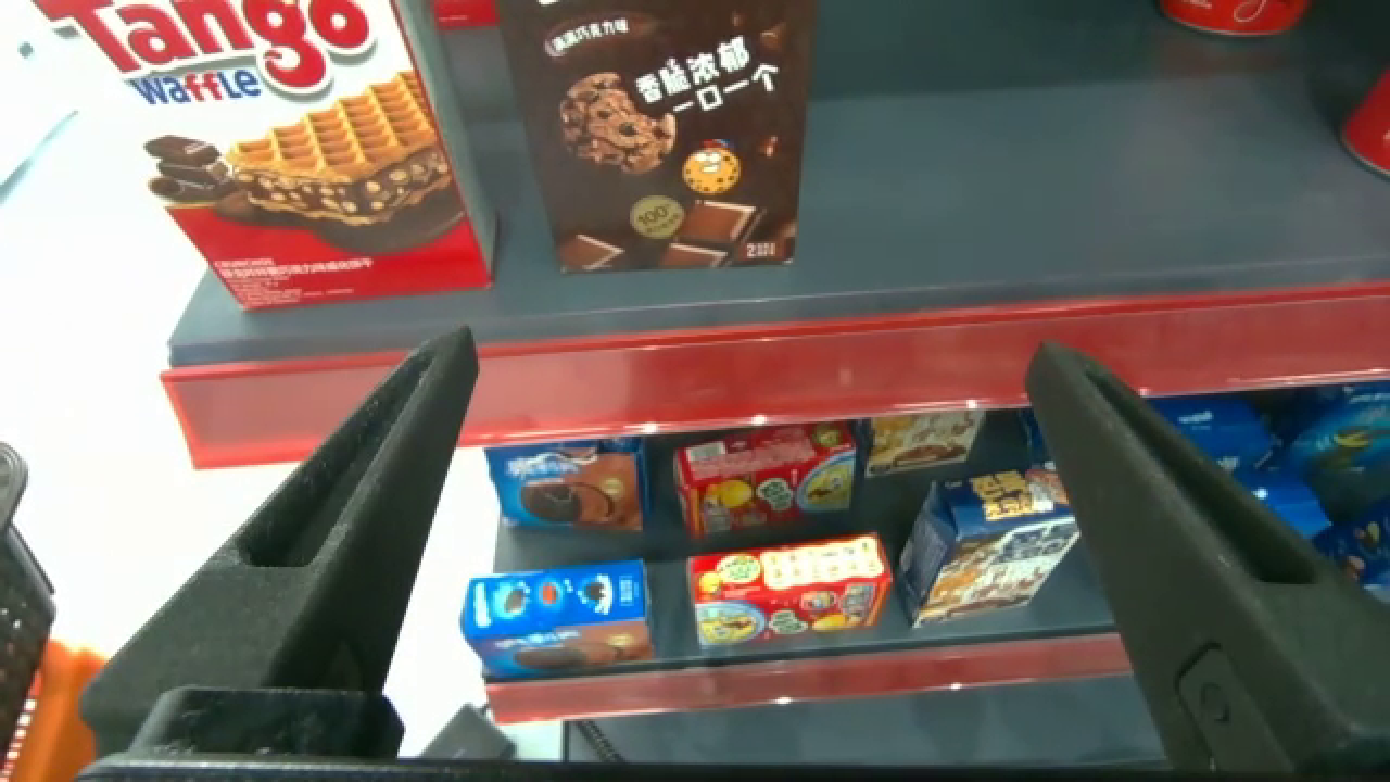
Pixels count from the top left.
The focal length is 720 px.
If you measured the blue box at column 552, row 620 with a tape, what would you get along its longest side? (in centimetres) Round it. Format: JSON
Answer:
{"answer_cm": 12}
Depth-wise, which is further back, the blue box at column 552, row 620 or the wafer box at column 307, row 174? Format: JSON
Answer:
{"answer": "blue box"}
